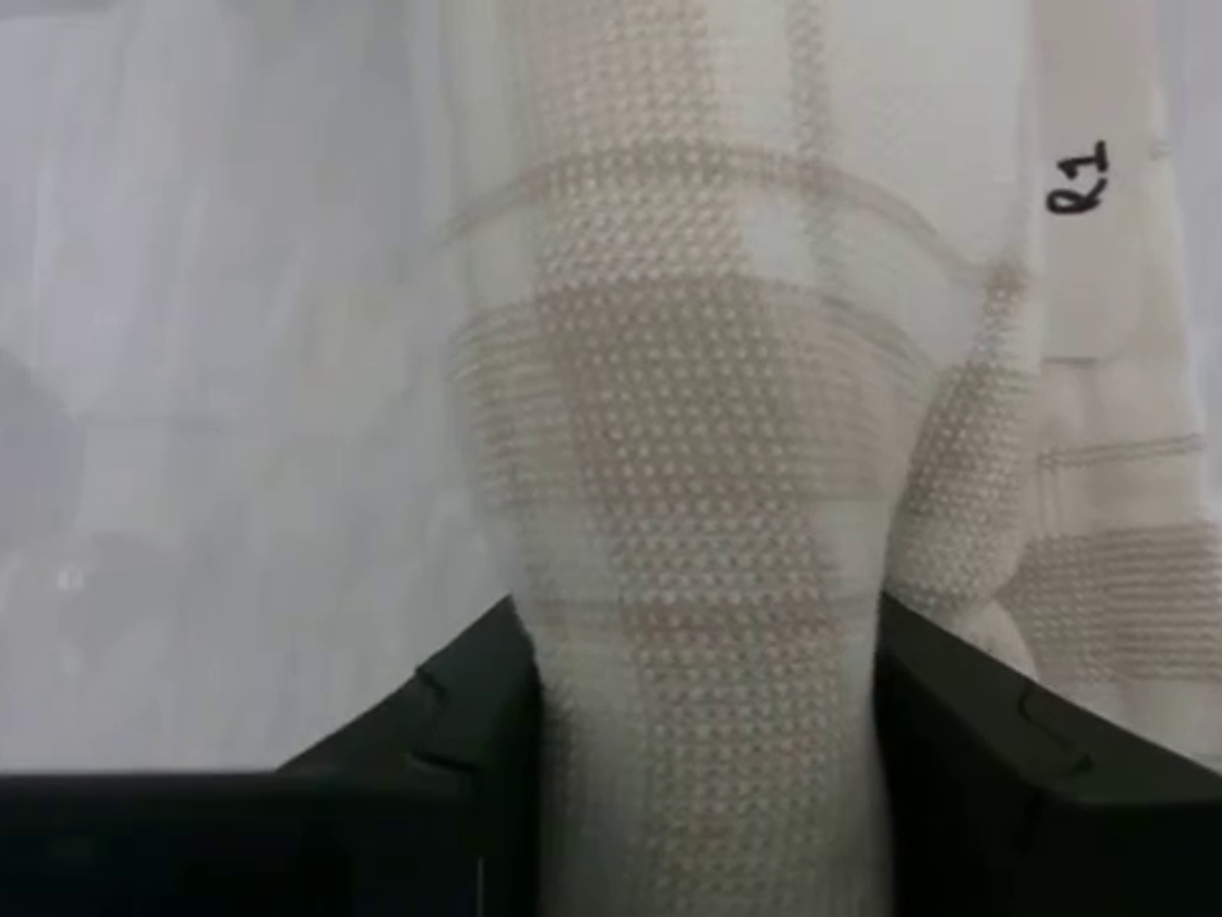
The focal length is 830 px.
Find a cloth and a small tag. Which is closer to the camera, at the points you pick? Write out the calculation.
Cloth: pixel (793, 424), depth ≈ 7.8 cm
Small tag: pixel (1098, 52), depth ≈ 11.5 cm
Comparison: 7.8 < 11.5
Closer to the camera: cloth
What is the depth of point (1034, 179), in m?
0.116
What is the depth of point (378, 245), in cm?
11.0
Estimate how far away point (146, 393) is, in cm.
11.6
